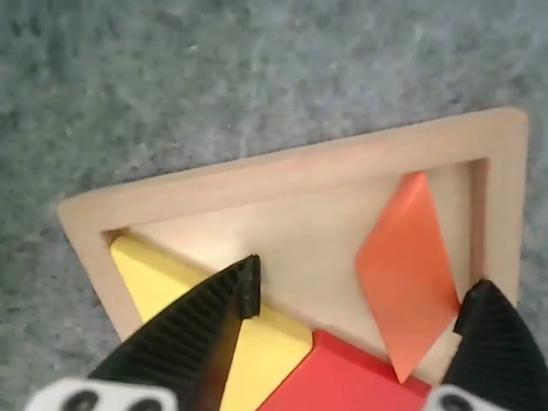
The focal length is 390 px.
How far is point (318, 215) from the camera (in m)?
0.130
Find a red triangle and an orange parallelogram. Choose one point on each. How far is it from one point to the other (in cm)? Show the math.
Red triangle: at (343, 378), depth: about 15.3 cm
Orange parallelogram: at (409, 265), depth: about 13.0 cm
Gap across the image: about 5.1 cm
Depth gap = 15.3 - 13.0 = 2.3 cm
Straight-line distance = sqrt(gap across the image^2 + depth gap^2) = sqrt(5.1^2 + 2.3^2) = 5.6 cm
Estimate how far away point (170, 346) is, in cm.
8.9
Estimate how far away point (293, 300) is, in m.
0.145
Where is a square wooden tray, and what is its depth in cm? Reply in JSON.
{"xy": [282, 175], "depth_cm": 11.8}
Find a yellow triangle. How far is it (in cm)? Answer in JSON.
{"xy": [151, 282], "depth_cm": 13.1}
